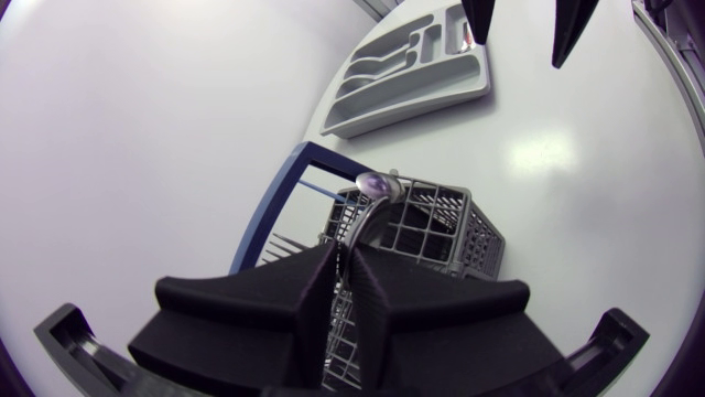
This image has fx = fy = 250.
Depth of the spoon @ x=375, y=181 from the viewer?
Somewhere near 6.4 inches.
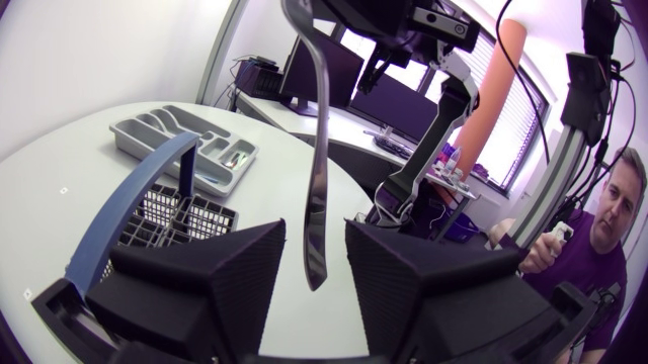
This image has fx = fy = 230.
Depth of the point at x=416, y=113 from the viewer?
Somewhere near 71.5 inches.
